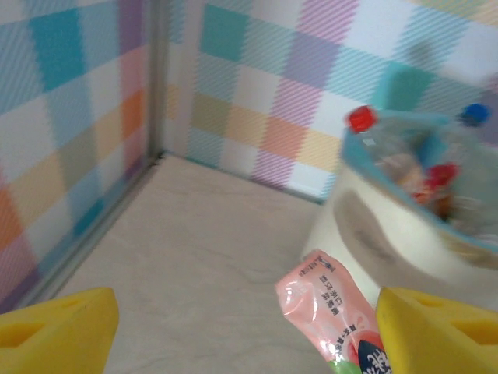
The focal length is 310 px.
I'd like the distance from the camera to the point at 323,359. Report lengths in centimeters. ~46.1 centimeters
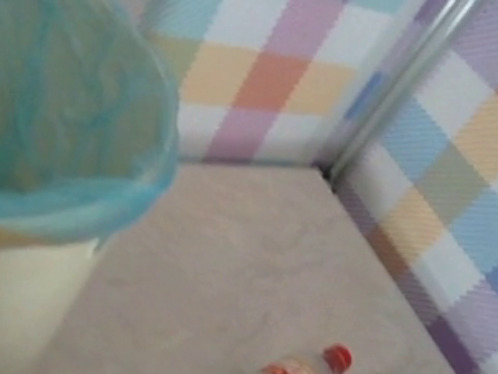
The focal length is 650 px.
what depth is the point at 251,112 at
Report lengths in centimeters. ~90.2 centimeters
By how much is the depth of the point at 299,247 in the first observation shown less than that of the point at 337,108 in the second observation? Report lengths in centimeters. 36.2 centimeters
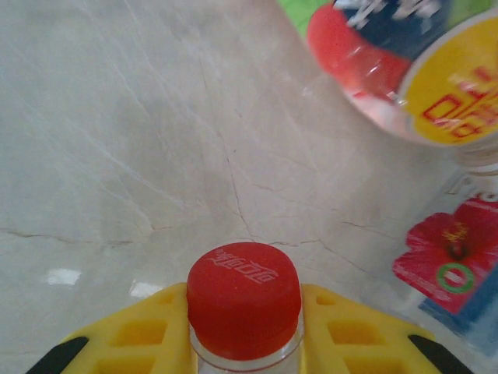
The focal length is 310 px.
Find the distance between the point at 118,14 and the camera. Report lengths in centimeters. ~11.5 centimeters
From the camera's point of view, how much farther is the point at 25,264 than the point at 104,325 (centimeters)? ~5.6 centimeters
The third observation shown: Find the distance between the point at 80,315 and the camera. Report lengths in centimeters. ~13.2 centimeters
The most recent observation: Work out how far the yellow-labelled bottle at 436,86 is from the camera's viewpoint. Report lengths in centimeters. ~9.3 centimeters
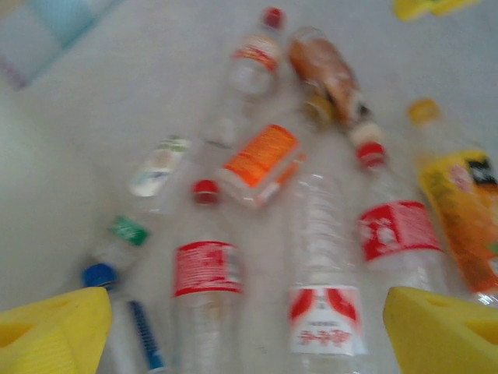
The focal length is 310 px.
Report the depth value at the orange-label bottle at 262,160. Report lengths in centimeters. ~30.5 centimeters
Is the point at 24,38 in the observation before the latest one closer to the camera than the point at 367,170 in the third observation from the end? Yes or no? Yes
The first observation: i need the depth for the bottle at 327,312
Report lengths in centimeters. ~25.5 centimeters
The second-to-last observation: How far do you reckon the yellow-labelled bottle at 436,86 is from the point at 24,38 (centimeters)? ~14.0 centimeters
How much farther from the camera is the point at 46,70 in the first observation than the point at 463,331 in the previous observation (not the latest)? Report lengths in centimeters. 25.0 centimeters
